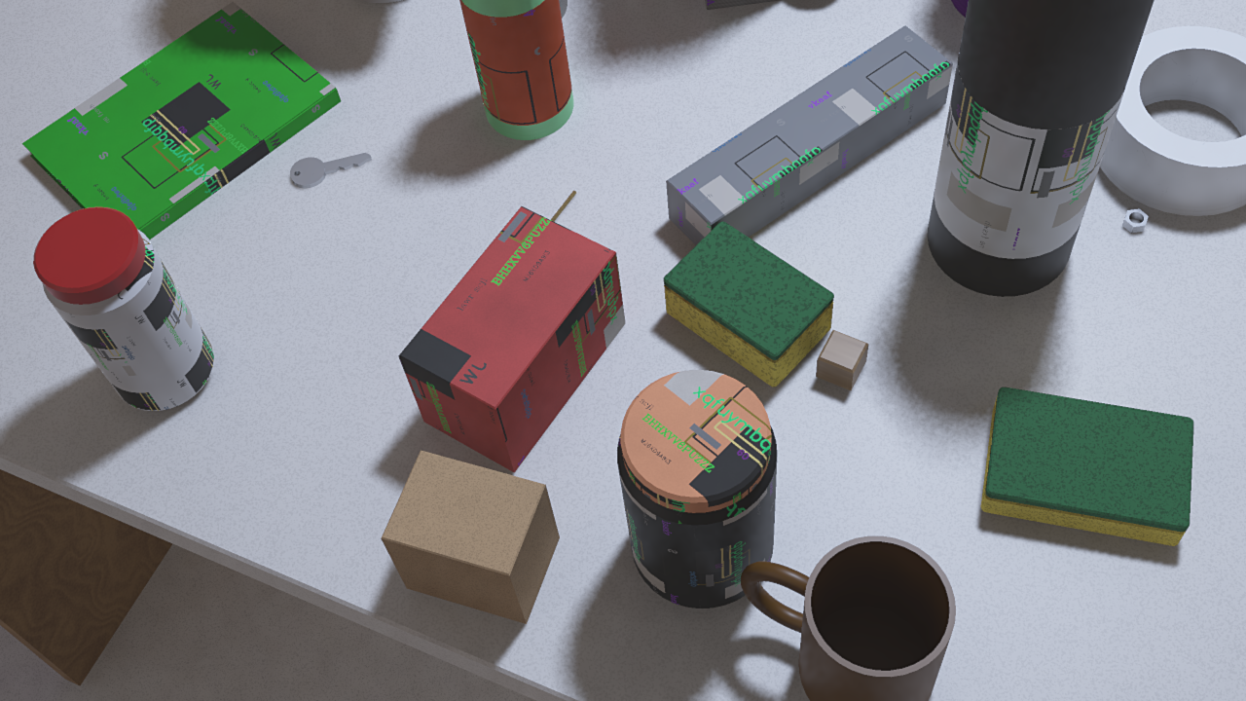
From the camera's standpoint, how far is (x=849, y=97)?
3.004 ft

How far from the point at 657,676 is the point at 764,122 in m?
0.355

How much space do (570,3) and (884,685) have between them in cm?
56.1

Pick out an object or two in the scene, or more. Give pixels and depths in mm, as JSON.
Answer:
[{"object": "book", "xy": [183, 122], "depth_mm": 981}]

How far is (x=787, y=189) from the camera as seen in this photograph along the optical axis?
0.901m

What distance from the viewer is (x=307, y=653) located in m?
1.562

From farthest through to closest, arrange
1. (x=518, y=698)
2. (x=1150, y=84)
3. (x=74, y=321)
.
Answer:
(x=518, y=698) > (x=1150, y=84) > (x=74, y=321)

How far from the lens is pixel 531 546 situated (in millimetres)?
759

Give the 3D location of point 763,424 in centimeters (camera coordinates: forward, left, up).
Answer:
(69.2, -6.7, -3.5)

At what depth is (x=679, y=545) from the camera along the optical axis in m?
0.712

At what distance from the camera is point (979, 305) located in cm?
87.5

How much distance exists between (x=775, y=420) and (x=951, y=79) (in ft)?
0.944

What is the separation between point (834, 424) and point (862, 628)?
126 millimetres

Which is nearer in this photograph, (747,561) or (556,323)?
(747,561)

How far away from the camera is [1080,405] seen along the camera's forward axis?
80.6cm

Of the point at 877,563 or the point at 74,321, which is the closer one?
the point at 877,563

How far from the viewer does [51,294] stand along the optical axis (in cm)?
78.7

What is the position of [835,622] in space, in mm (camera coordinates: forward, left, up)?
(772, -114, -145)
